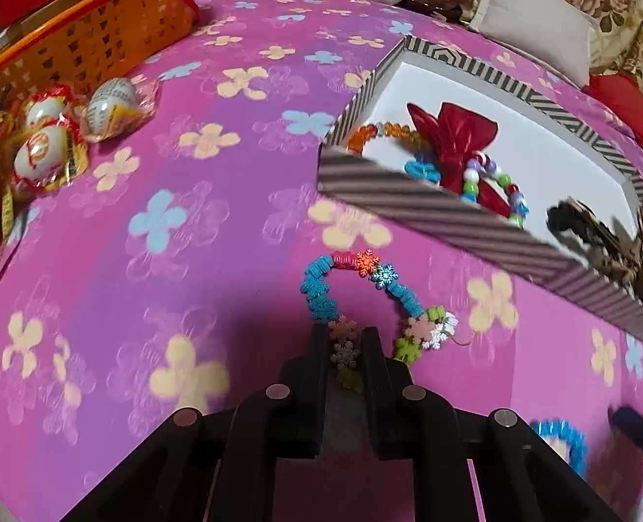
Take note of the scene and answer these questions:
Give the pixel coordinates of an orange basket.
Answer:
[97,33]

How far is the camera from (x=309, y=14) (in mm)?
352

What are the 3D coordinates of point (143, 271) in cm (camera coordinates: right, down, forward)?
(-9.4, 0.5, 13.9)

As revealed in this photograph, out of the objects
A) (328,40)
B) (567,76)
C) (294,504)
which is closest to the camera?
(294,504)

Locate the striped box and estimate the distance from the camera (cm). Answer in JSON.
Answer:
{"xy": [444, 224], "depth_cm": 14.6}

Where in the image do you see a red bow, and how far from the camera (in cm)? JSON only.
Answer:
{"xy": [448, 136], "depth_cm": 16.7}

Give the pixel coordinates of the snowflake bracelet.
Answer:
(371, 295)

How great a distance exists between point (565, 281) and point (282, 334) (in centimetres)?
16.0

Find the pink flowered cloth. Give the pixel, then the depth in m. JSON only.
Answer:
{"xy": [151, 180], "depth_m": 0.168}

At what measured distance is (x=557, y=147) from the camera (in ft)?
0.758

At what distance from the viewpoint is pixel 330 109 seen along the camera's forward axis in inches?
8.39

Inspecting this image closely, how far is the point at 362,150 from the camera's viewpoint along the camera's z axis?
18.6 cm

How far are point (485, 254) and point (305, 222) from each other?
4.02 inches

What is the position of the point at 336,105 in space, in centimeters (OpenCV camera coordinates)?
(1.0, -12.4, 21.7)

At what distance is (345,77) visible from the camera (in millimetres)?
241

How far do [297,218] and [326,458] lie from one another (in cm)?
11.9

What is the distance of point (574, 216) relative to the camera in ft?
0.526

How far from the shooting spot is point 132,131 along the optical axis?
192mm

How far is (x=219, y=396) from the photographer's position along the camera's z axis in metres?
0.115

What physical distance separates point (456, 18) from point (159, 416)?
0.967 meters

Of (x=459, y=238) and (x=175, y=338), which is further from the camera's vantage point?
(x=459, y=238)

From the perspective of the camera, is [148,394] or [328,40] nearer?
[148,394]

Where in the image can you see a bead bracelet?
(492,185)
